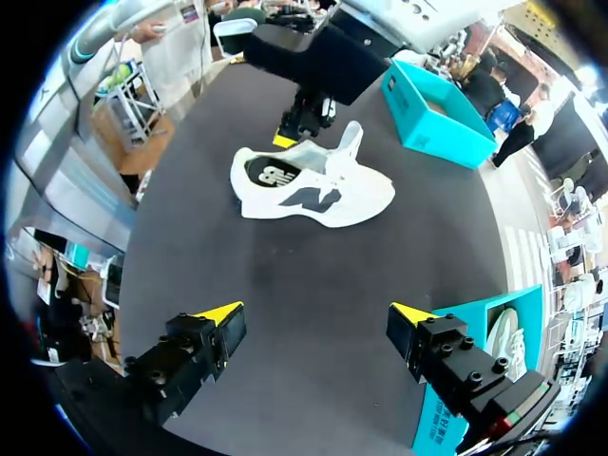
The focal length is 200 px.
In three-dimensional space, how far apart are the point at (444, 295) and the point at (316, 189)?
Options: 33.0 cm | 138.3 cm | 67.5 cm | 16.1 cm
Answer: 33.0 cm
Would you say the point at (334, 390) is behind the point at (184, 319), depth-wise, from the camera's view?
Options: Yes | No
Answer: Yes
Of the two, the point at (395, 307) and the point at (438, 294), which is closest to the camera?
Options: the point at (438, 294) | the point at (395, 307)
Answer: the point at (395, 307)
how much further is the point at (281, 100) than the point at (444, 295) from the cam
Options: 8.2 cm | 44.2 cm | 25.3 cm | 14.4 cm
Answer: 14.4 cm
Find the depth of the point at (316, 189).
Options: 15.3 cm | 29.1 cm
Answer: 29.1 cm
